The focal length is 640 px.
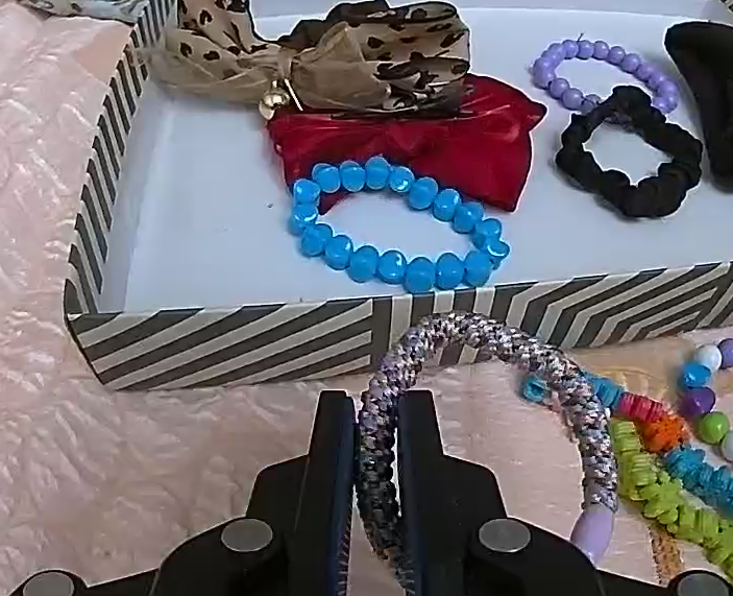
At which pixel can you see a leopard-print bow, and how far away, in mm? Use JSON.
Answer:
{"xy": [316, 57], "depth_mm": 232}

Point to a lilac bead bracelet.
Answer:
[597,68]

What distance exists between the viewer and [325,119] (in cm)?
22.4

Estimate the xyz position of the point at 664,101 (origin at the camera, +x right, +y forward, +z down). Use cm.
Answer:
(13.8, 26.4, -8.9)

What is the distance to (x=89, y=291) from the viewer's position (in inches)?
6.53

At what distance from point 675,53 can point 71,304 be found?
11.34 inches

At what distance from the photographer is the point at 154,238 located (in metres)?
0.214

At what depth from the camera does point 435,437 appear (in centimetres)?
10.4

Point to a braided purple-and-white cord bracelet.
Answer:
(483, 350)

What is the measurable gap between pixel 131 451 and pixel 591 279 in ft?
0.426

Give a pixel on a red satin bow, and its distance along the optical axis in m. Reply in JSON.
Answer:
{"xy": [431, 146], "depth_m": 0.226}

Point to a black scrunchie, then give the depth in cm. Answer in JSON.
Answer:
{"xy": [634, 151], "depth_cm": 25.0}

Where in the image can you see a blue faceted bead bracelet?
(394, 224)

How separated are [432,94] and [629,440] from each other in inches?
5.47

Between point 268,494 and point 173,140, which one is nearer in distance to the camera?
point 268,494

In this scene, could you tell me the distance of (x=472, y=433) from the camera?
0.171 m

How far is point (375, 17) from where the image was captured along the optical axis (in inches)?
8.64

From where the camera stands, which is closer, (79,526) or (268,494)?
(268,494)

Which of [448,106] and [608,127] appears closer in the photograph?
[448,106]

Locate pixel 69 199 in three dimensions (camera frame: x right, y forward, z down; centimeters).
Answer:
(-11.5, 22.6, -3.6)

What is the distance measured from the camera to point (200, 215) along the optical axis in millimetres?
222

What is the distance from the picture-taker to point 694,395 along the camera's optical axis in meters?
0.169

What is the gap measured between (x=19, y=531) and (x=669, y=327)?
19.6 cm
